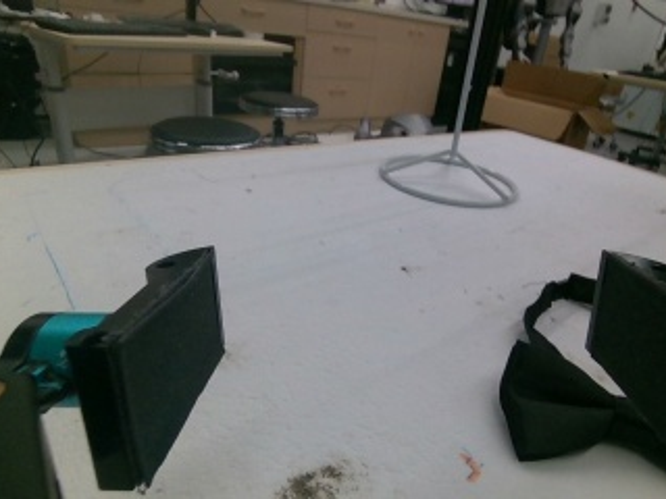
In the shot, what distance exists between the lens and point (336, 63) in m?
3.159

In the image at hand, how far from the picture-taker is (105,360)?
62 mm

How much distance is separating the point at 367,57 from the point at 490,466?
3.466 meters

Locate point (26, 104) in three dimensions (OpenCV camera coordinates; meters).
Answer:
(-1.373, -0.649, 2.081)

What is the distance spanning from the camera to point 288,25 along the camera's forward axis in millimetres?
2839

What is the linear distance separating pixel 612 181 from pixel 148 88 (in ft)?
5.946

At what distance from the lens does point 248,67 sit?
2789mm

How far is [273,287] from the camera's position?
239mm

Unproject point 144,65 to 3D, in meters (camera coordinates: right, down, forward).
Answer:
(-0.937, -0.920, 2.290)

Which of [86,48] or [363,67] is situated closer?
[86,48]

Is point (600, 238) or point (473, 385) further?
point (600, 238)

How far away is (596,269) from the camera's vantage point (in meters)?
0.304

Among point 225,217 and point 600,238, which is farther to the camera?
point 600,238

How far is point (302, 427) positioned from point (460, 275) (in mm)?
153

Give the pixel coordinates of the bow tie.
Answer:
[585, 400]

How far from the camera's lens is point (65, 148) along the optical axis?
164.6 centimetres

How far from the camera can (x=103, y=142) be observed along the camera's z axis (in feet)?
6.294

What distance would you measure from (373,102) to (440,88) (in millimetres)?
732
